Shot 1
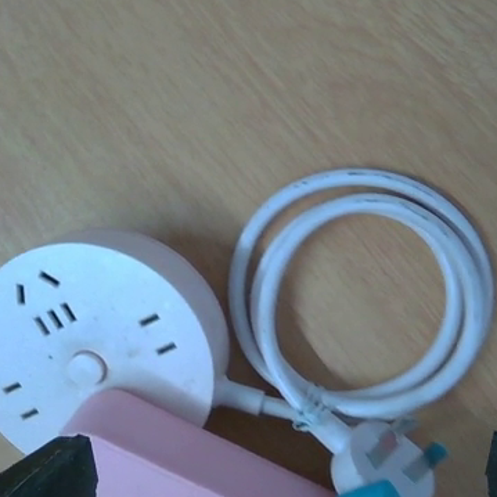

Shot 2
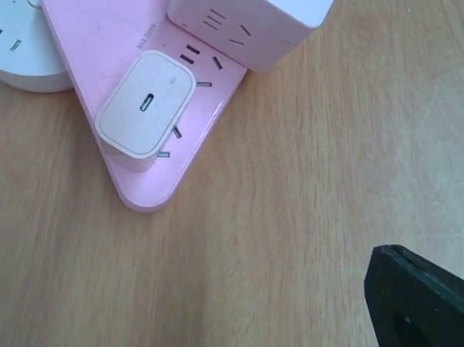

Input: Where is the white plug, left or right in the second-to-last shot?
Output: Right.
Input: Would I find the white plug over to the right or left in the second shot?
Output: Left.
